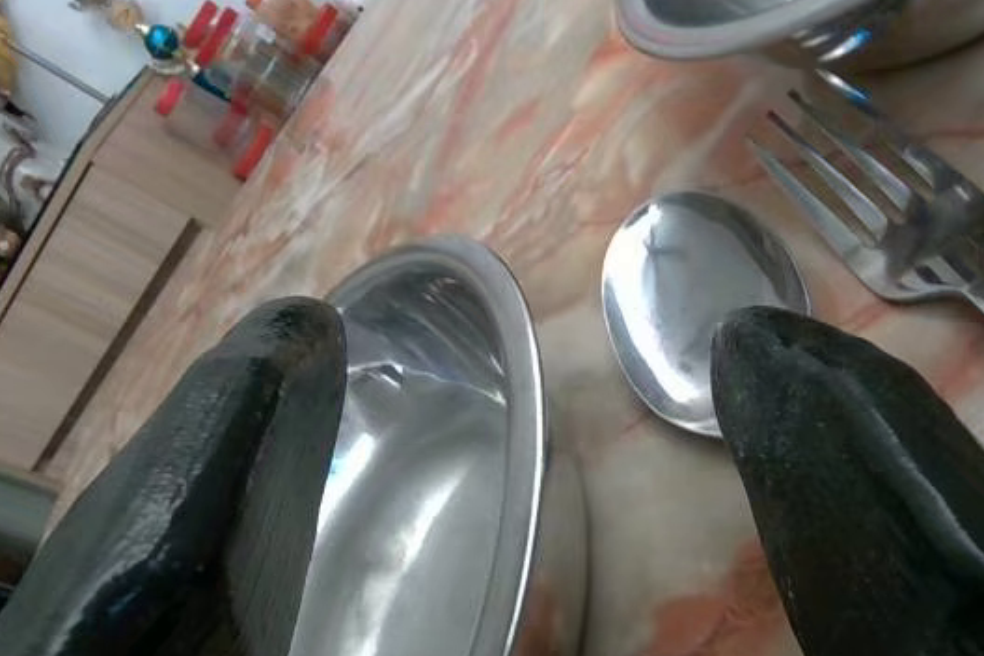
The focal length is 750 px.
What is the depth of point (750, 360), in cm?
9.1
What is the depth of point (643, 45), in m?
0.15
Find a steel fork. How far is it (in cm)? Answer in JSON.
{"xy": [904, 241], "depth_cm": 12.8}
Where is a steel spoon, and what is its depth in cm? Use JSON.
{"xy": [699, 308], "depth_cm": 14.2}
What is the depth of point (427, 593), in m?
0.19
